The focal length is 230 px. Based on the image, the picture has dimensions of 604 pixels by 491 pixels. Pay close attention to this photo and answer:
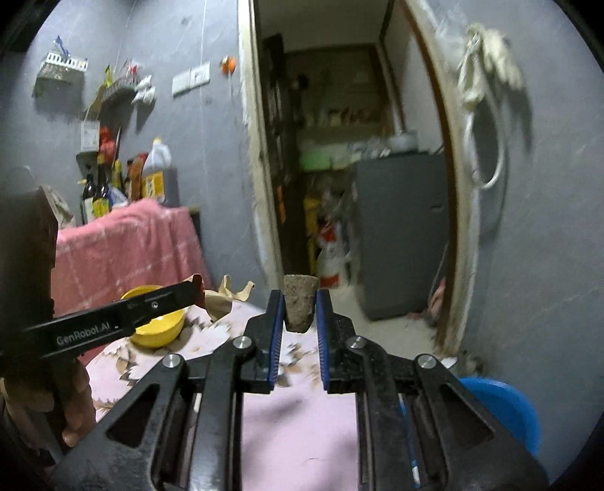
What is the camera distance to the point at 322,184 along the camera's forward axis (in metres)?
1.780

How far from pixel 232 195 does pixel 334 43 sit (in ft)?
6.185

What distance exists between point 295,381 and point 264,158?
65.8 cm

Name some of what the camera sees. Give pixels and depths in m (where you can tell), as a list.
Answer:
- blue bucket (502,412)
- grey fridge (400,230): 1.035 m

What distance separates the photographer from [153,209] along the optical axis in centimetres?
53.0

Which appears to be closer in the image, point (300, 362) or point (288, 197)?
point (300, 362)

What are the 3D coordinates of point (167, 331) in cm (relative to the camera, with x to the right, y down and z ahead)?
(-21.9, 15.3, 32.7)

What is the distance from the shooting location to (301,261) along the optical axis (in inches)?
63.61

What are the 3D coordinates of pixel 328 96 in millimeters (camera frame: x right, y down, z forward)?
(270, -1255, 1729)

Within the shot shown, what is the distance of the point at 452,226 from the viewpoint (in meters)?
0.736

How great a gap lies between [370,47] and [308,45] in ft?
1.858

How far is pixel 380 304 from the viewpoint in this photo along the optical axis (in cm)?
114.7

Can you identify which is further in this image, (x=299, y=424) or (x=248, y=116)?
(x=248, y=116)

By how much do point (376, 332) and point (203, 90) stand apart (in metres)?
1.320

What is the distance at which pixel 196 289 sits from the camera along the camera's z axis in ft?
0.517

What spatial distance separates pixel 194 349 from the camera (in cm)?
34.8

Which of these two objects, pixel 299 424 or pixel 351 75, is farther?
pixel 351 75

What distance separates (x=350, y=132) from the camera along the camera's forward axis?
1.816 metres
